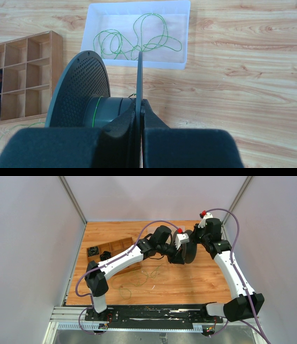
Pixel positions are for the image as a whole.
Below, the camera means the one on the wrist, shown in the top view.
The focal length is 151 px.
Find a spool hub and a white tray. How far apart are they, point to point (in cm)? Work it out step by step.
Spool hub: pixel (112, 112), depth ≈ 16.5 cm
White tray: pixel (101, 9), depth ≈ 45.9 cm
Offset across the image ≈ 27.8 cm
Depth offset = 45.9 − 16.5 = 29.4 cm
Total distance = √(offset across the image² + depth offset²) = √(27.8² + 29.4²) = 40.5 cm
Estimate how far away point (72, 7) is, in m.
0.523
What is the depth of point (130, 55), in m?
0.445
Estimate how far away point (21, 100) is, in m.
0.489
